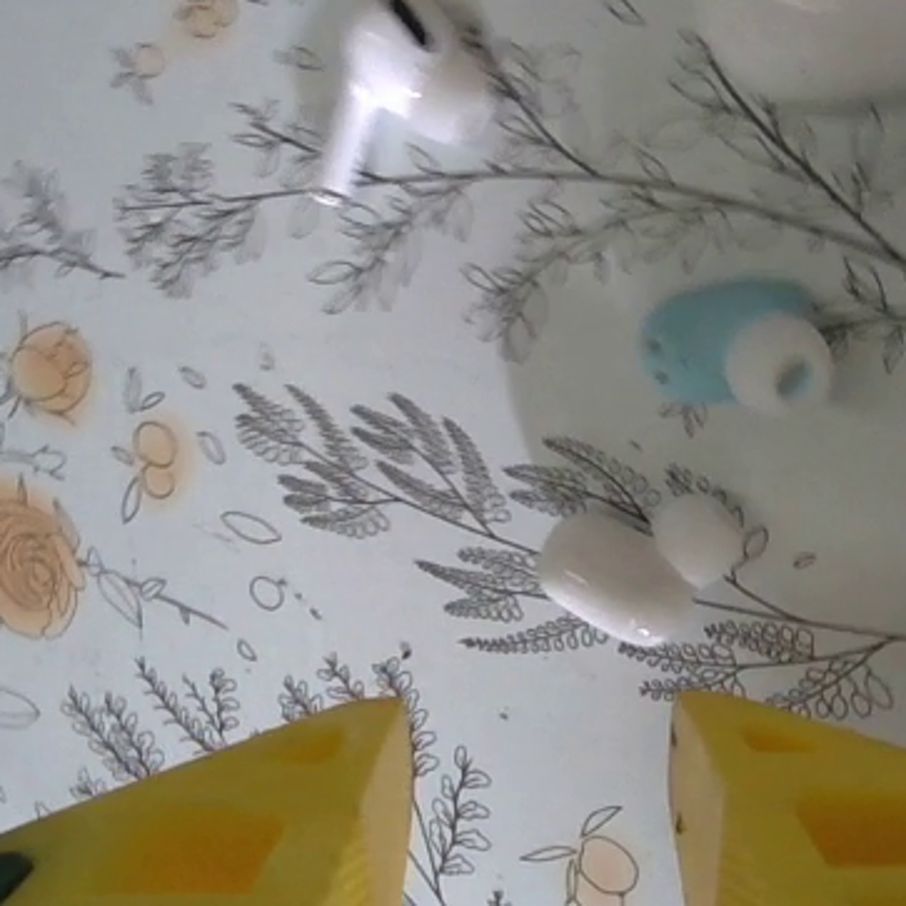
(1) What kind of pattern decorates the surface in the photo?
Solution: Flowers and leafy branches
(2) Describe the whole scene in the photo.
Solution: Two yellow gripper fingers reach in from the bottom edge over a pale surface printed with dark leafy sprigs and orange flowers. A white earbud with a stem, a light blue earbud-like piece with a white tip, and a glossy white rounded piece lie spread out on it. Part of a larger pale, rounded object shows at the top right corner.
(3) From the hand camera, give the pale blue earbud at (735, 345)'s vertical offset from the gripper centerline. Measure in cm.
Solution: up 2.5 cm
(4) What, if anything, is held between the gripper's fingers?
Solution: Nothing
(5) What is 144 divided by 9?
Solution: 144 divided by 9 is 16.
